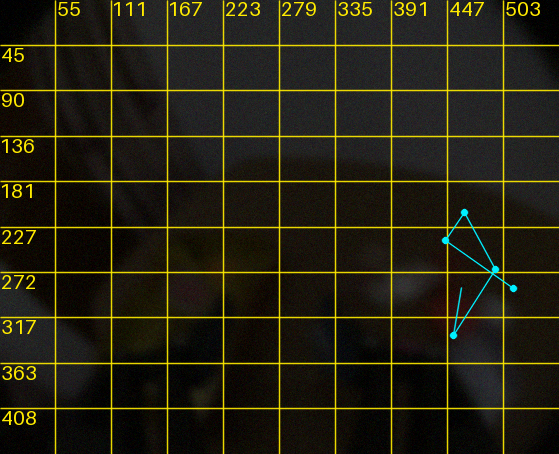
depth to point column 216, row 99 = 53.3 centimeters
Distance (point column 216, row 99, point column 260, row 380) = 68.7 centimeters
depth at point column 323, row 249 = 27.9 centimeters
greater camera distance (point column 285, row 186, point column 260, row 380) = point column 285, row 186
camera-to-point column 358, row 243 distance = 27.8 centimeters
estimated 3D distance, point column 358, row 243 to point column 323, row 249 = 5.0 centimeters
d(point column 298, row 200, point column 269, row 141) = 30.7 centimeters
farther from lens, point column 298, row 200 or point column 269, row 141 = point column 269, row 141
